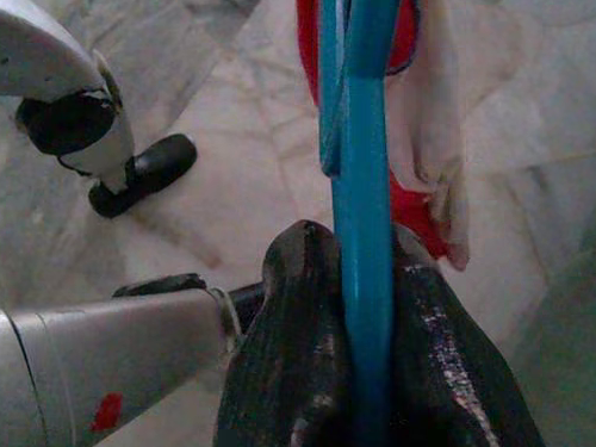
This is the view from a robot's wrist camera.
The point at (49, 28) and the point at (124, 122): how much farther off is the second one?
Approximately 14.9 cm
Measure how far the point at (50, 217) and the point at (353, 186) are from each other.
Approximately 80.0 cm
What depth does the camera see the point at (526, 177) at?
Approximately 70.4 cm
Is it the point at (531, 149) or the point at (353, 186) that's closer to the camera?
The point at (353, 186)
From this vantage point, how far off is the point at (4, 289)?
Approximately 76.3 cm
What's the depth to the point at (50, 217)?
Approximately 76.6 cm
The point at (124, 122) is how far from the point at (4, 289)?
Approximately 43.7 cm
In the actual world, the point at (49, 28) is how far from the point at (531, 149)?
Approximately 64.4 cm
